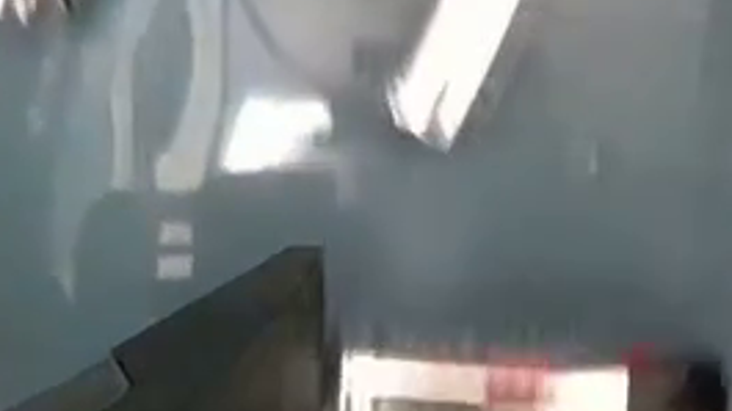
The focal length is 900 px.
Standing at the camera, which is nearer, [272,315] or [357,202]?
[272,315]

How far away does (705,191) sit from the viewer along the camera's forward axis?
0.390ft

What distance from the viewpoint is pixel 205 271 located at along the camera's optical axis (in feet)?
0.40

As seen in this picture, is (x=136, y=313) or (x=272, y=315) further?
(x=136, y=313)

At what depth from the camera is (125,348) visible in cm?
8.1

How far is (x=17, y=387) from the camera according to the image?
0.13m

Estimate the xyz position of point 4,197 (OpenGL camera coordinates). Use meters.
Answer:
(-0.047, 0.001, -0.123)

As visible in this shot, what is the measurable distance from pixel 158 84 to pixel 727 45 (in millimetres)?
76

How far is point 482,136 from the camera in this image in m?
0.12

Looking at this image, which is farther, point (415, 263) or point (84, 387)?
point (415, 263)

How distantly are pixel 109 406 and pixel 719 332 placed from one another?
3.33 inches

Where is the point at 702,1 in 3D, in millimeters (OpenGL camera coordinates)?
(46, 28, -115)

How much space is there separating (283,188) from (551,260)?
0.122ft

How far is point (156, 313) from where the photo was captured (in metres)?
0.12

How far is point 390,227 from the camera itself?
0.12 meters

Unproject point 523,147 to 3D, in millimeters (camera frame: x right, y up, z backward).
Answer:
(21, 8, -119)

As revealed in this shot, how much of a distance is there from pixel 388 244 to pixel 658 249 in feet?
0.12

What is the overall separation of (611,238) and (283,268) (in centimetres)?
4.7

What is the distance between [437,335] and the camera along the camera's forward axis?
122 mm

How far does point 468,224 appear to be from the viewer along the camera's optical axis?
120mm

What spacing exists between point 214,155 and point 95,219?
1.8cm
